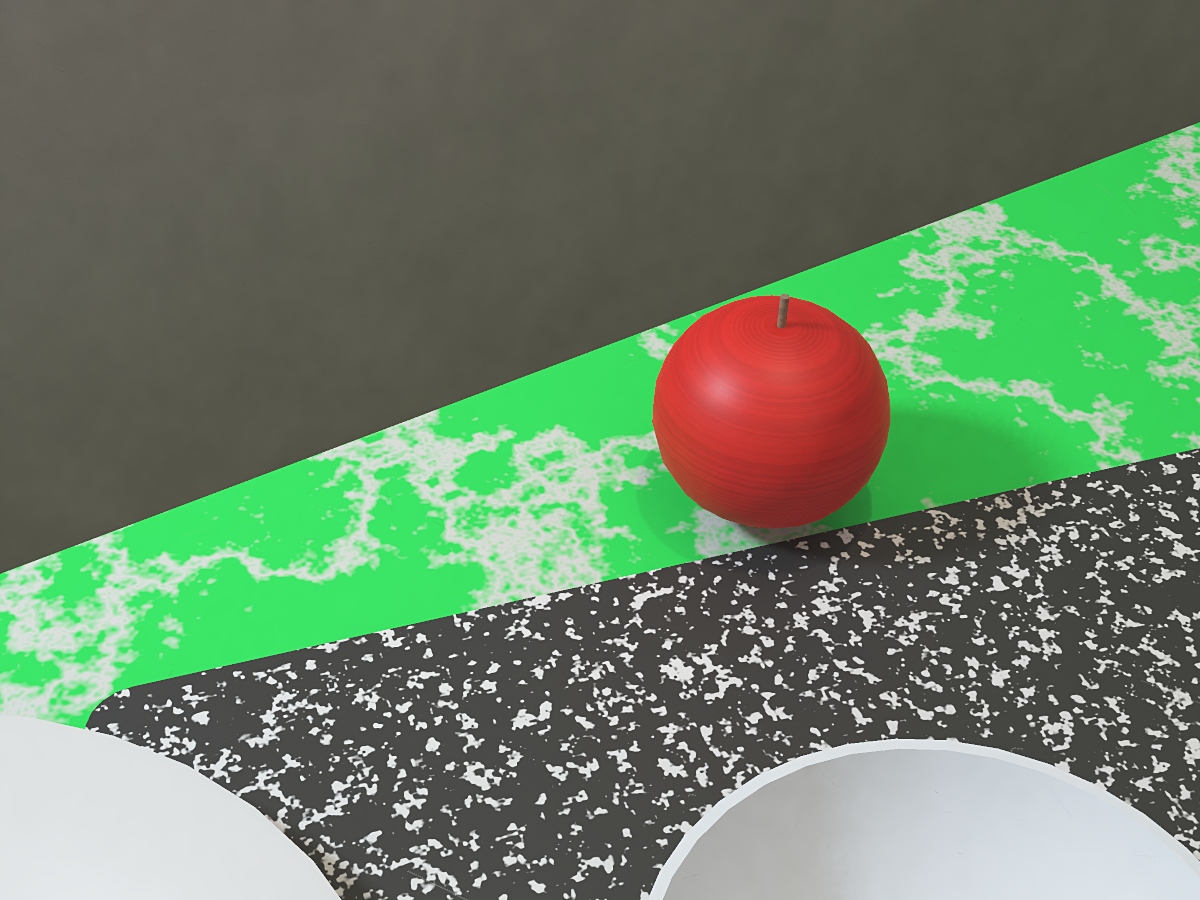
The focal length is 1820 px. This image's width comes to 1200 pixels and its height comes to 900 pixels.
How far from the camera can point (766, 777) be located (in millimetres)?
418

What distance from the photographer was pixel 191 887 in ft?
1.38

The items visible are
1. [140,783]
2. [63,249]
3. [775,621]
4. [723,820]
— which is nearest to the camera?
[723,820]

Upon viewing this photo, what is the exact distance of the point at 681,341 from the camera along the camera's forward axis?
518mm

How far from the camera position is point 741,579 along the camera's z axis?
0.52 metres

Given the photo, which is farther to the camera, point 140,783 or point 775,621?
point 775,621

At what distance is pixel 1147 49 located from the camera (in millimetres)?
1268

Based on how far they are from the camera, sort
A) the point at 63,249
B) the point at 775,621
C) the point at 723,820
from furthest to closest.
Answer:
1. the point at 63,249
2. the point at 775,621
3. the point at 723,820

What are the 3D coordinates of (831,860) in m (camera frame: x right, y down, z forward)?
(0.054, 0.096, 0.427)

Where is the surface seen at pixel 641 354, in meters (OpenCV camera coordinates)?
(0.014, -0.031, 0.598)

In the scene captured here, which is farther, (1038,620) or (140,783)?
(1038,620)

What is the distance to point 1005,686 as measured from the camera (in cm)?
49.3

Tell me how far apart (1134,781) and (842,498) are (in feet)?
0.36

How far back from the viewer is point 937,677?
49.5 centimetres

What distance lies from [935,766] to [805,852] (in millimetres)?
37

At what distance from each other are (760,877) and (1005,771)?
0.205 feet

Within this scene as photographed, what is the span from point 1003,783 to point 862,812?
3.4 centimetres

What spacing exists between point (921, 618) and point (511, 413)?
0.15 m

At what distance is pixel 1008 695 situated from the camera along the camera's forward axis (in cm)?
49.1

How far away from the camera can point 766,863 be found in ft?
1.38

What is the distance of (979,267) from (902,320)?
4.5 centimetres

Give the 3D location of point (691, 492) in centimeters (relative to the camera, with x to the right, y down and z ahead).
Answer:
(2.6, 1.2, 51.7)

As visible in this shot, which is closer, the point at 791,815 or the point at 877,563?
the point at 791,815
